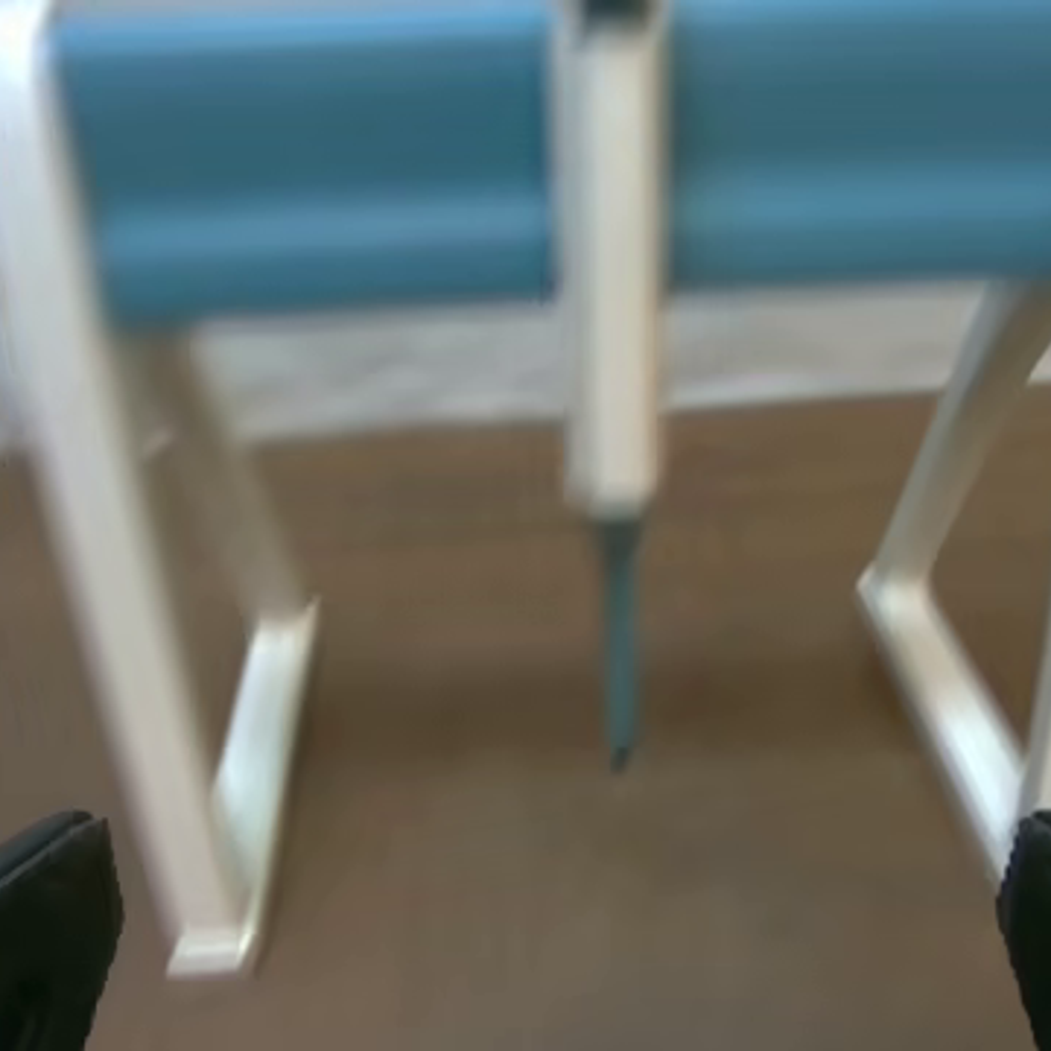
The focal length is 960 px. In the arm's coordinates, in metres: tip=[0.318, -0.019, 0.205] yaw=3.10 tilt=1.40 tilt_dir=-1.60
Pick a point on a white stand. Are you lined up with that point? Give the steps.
White stand: pixel (594, 147)
Where the gripper would land, going straight down: below the image
Error right in the image ≈ 0.005 m
Error up in the image ≈ 0.163 m
Image right, in the arm's axes = (cos(yaw), sin(yaw)) = (cos(3.10), sin(3.10)) = (-0.999, 0.042)
Image up, in the arm's axes = (-sin(yaw), cos(yaw)) = (-0.042, -0.999)
Move = error right × image right + error up × image up = 0.005 × (-0.999, 0.042) + 0.163 × (-0.042, -0.999) = (-0.012, -0.163) m
Target = tip + move = (0.318, -0.019) + (-0.012, -0.163) = (0.306, -0.182) m
Length of the move = √((-0.012)² + (-0.163)²) = 0.163 m
Lined up (within 0.02 m)? 0.163 ≥ 0.02, so no
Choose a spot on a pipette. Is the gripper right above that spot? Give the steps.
Pipette: pixel (611, 380)
Where the gripper would land, going straight down: below the image
Error right in the image ≈ 0.008 m
Error up in the image ≈ 0.143 m
Image right, in the arm's axes = (cos(yaw), sin(yaw)) = (cos(3.10), sin(3.10)) = (-0.999, 0.042)
Image up, in the arm's axes = (-sin(yaw), cos(yaw)) = (-0.042, -0.999)
Move = error right × image right + error up × image up = 0.008 × (-0.999, 0.042) + 0.143 × (-0.042, -0.999) = (-0.014, -0.143) m
Target = tip + move = (0.318, -0.019) + (-0.014, -0.143) = (0.304, -0.162) m
Length of the move = √((-0.014)² + (-0.143)²) = 0.144 m
Lined up (within 0.02 m)? 0.144 ≥ 0.02, so no
